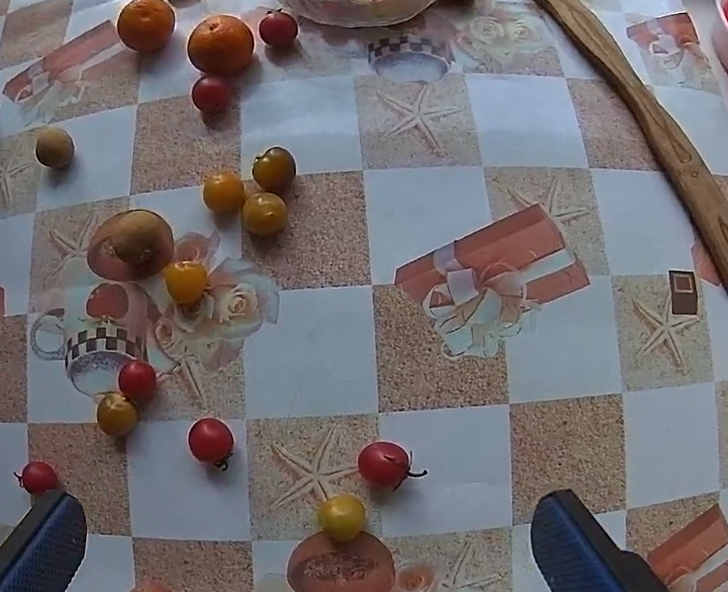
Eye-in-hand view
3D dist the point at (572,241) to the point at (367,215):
0.113 m
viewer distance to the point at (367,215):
0.276 m
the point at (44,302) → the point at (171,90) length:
0.148 m
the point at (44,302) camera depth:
0.265 m
